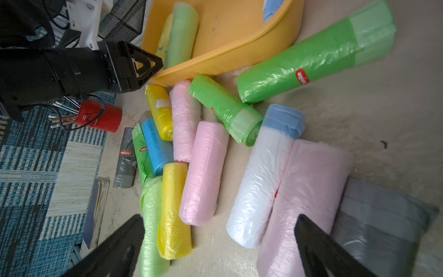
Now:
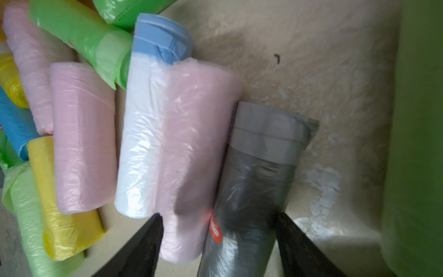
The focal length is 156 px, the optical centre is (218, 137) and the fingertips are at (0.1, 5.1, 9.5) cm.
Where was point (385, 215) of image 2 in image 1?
out of view
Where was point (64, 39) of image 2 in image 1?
[208, 106]
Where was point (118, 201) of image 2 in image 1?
[233, 228]
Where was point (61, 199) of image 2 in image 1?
[185, 211]
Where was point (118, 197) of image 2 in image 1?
[234, 225]
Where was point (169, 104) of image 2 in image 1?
[292, 167]
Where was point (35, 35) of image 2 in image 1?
[188, 100]
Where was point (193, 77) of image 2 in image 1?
[321, 154]
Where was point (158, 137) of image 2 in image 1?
[274, 187]
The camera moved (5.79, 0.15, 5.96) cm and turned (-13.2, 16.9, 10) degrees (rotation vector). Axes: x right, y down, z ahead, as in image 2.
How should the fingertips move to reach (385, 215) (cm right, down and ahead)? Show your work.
In image 1: out of view, so can't triangulate
Depth ≈ 8.6 cm
Right of the camera ≈ 9.3 cm
Down from the camera ≈ 4.1 cm
From the fingertips = (right, down, depth) − fingertips = (9.3, 4.1, 8.6) − (0.1, 5.1, 9.5) = (9.2, -1.0, -0.9) cm
Would closing now pinch that exact spot? no
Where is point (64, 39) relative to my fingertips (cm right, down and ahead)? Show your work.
In image 1: (208, 106)
Lens distortion: small
Without the rotation = (208, 106) rotated by (13.2, -16.9, -10) degrees = (147, 69)
Shift in x = 147 − 64 = 83 px
Pixels from centre = 147 − 218 = -71 px
Depth = (focal length × move right − pixels from centre × move ahead) / shift = (156 × 5.79 − (-71) × 5.96) / 83 = (903.24 − (-423.16)) / 83 = 1326.4 / 83 = 16.0 cm
Right of the camera ≈ -16.0 cm
Down from the camera ≈ -9.5 cm
From the fingertips = (right, down, depth) − fingertips = (-16.0, -9.5, 16.0) − (0.1, 5.1, 9.5) = (-16.1, -14.6, 6.5) cm
Would closing now pinch that exact spot? no
